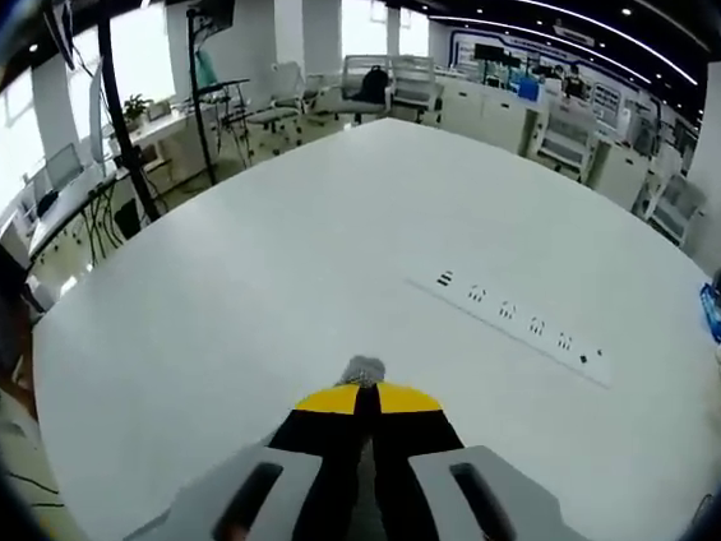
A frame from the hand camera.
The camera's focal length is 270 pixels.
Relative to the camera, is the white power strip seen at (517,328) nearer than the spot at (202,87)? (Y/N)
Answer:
Y.
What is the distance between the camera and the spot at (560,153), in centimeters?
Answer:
158.6 cm.
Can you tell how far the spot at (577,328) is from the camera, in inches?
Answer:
9.8 in.
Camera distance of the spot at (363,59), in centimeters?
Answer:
207.1 cm.
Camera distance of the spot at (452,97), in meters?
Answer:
1.986 m.
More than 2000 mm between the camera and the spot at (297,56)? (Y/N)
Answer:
Y.
